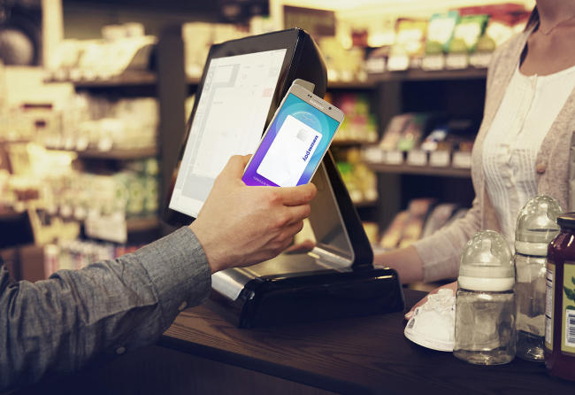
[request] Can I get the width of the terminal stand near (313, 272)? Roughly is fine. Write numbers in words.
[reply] Twenty-three centimetres
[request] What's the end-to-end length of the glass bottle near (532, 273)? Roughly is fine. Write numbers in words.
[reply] Nineteen centimetres
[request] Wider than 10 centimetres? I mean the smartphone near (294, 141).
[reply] No
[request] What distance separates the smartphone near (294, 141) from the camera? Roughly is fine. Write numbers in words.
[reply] One hundred nine centimetres
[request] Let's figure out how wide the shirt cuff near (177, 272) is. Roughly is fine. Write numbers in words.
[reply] Nine centimetres
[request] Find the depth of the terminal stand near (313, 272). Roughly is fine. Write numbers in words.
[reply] One hundred twenty-three centimetres
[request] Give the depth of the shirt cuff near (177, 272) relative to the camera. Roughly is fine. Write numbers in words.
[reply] One hundred two centimetres
